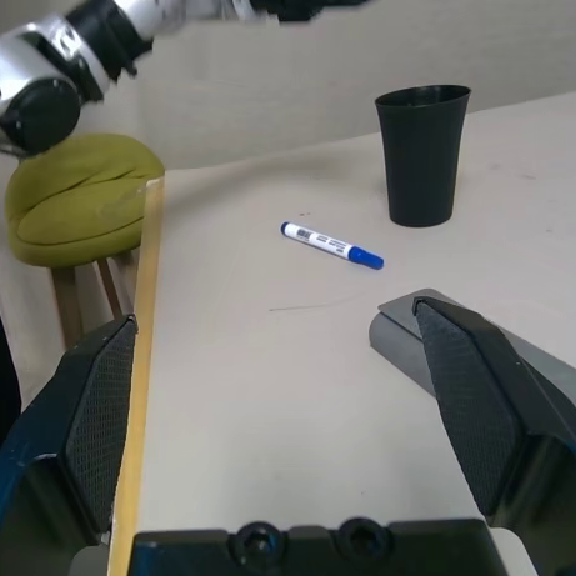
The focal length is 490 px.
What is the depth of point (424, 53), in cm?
112.7
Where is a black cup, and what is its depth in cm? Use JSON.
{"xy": [422, 119], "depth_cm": 42.6}
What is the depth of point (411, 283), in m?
0.41
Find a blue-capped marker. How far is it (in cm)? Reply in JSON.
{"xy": [350, 253], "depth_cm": 45.1}
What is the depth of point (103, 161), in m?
1.06
